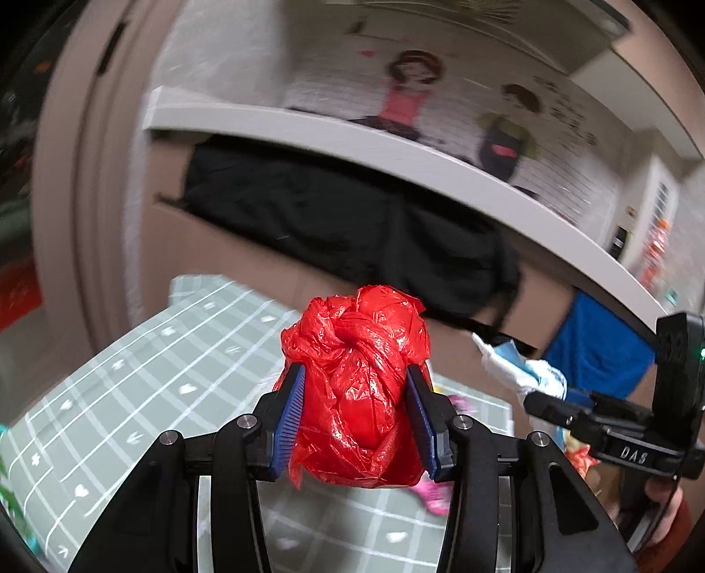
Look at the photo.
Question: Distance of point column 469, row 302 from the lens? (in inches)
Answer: 15.4 inches

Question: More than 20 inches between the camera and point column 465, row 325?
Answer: no

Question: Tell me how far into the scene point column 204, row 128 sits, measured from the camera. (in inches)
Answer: 14.9 inches

